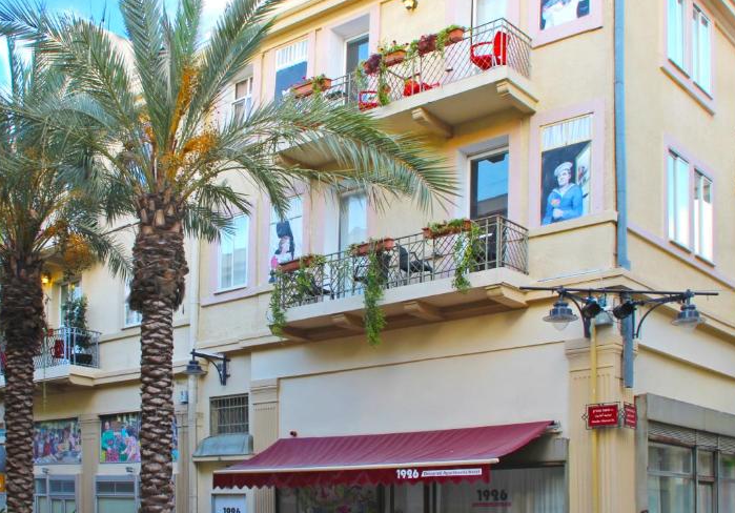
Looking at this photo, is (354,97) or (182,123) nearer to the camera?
(182,123)

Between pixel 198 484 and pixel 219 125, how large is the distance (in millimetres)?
8456

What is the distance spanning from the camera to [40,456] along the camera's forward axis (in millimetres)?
28449

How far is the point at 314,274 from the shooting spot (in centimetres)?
2025

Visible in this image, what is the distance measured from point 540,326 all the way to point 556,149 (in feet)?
9.45

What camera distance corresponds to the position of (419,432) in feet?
61.2

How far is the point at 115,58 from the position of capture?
16.2 m

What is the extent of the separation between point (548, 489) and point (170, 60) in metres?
8.60

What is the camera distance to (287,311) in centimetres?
2023

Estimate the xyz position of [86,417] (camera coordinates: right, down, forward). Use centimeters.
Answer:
(-676, 389, 2673)

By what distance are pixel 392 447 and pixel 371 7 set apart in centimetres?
852

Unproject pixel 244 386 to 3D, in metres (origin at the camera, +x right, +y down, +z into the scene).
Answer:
(-2.48, 2.62, 22.47)

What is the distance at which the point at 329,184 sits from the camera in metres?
17.3

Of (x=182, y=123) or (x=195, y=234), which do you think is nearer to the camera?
(x=182, y=123)

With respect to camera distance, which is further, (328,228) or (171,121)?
(328,228)

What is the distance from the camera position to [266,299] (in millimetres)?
22197

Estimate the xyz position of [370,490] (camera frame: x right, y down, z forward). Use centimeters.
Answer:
(5, 411, 1967)

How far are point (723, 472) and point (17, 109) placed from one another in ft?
43.4

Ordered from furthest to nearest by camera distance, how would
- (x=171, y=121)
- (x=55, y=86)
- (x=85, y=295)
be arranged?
1. (x=85, y=295)
2. (x=55, y=86)
3. (x=171, y=121)

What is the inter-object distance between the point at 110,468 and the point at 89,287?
181 inches

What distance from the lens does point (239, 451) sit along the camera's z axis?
72.1ft

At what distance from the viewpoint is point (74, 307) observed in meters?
27.5

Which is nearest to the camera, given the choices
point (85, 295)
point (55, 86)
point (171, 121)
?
point (171, 121)
